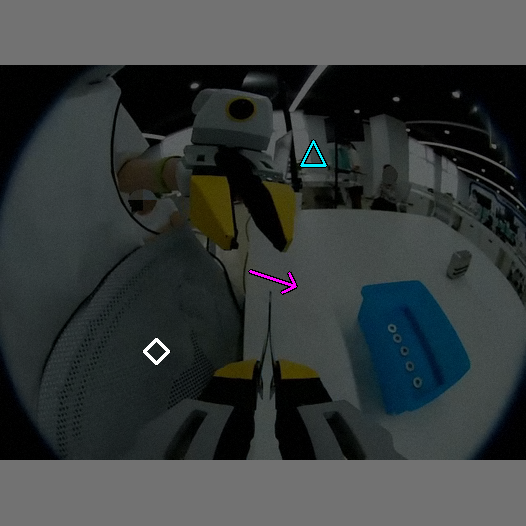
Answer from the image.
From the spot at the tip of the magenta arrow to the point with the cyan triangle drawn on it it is 170.3 in.
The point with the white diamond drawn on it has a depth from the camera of 5.5 in.
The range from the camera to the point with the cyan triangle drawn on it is 129.6 in.
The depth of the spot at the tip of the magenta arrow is 11.7 in.
